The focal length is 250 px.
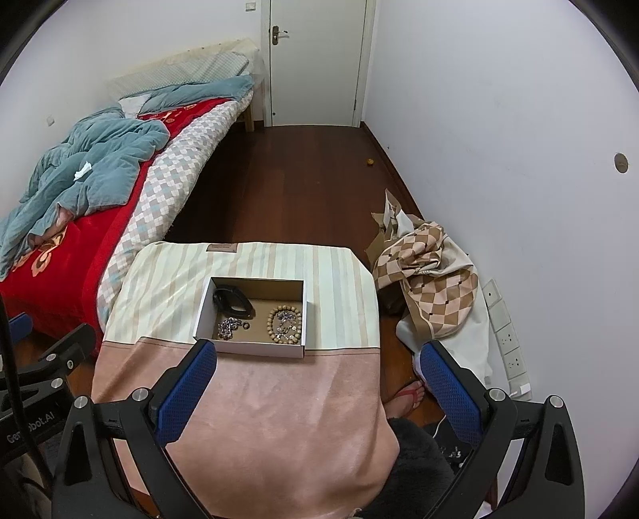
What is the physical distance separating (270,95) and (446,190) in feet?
5.925

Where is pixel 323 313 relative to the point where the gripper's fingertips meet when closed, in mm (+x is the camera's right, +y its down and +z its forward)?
(10, 46, 340)

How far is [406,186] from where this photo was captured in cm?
140.2

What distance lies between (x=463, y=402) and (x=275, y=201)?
1.407m

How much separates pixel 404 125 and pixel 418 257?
1.019 m

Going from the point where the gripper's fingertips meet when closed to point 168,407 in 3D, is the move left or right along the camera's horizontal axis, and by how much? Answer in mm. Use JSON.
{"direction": "left", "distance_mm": 53}

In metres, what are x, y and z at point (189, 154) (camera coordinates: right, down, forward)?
(-0.526, -0.480, 0.829)

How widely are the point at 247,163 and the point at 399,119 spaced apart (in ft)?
3.629

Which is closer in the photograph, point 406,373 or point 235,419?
point 235,419

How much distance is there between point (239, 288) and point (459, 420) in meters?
0.428

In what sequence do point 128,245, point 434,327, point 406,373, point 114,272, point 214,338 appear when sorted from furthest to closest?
point 406,373 > point 434,327 > point 128,245 > point 114,272 > point 214,338

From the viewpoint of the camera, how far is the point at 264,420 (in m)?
0.345

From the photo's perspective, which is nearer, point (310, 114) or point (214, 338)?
point (214, 338)

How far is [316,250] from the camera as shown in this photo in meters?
0.555

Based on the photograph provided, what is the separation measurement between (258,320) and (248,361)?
0.083m

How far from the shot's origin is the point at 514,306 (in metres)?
0.597

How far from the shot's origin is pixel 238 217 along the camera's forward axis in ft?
4.163

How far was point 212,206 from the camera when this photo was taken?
1321 mm

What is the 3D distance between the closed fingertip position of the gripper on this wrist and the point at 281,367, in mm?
310

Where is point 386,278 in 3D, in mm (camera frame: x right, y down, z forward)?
(221, 22, 778)

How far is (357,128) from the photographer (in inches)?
84.48

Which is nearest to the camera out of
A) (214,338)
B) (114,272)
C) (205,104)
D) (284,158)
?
(214,338)

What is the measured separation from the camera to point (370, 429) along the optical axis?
342mm

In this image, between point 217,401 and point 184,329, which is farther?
point 184,329

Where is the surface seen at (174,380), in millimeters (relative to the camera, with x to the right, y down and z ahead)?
(-55, 42, 76)

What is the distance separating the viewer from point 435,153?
1.009 m

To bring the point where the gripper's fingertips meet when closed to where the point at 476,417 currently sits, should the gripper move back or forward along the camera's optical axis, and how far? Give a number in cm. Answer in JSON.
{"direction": "back", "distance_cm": 7.0}
